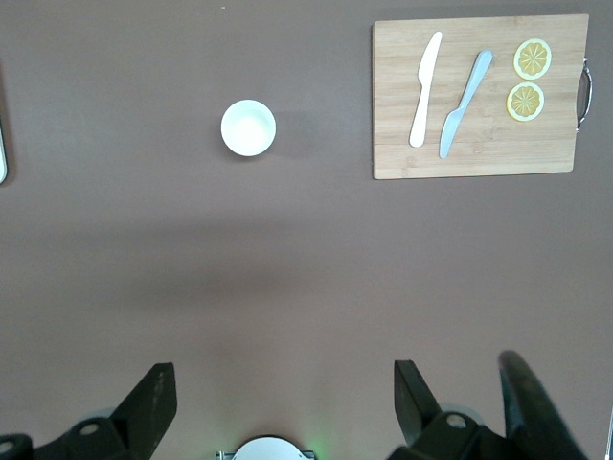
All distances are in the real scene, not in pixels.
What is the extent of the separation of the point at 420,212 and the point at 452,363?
0.950 ft

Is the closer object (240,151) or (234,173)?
(240,151)

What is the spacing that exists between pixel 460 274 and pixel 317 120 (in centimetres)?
35.9

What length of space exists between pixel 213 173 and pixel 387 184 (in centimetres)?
28.7

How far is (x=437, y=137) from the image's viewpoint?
1.929 feet

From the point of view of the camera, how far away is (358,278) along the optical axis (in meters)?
0.642

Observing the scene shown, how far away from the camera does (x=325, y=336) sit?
661mm

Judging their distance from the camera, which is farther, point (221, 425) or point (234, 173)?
point (221, 425)

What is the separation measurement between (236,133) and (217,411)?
1.650 ft

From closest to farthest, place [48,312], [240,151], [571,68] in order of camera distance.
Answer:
[240,151]
[571,68]
[48,312]

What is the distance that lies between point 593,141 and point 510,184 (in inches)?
5.85

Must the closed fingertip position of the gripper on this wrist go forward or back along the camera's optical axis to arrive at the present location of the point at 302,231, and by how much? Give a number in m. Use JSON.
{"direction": "forward", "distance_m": 0.461}

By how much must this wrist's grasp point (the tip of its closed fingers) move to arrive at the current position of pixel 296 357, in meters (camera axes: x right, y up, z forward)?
(-0.012, -0.168, 0.504)

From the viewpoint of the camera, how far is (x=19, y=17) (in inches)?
21.96

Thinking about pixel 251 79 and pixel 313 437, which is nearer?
pixel 251 79

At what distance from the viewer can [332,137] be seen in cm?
59.8

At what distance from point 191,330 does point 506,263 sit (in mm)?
565

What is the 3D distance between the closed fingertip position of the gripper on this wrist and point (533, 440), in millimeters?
99

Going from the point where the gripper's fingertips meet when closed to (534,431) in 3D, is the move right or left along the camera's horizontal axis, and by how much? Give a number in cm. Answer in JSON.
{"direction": "right", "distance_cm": 6.9}

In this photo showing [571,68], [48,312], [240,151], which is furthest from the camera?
[48,312]

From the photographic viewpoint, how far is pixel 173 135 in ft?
1.948

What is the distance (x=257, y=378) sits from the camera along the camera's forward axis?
674 millimetres

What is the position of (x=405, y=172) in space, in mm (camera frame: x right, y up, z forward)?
(156, 95, 598)

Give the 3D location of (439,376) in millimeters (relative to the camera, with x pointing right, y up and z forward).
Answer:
(240, -266, 679)

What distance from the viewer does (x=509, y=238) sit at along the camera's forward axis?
632 mm

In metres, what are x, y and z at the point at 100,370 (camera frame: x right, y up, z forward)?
(-0.379, -0.252, 0.667)

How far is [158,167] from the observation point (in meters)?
0.603
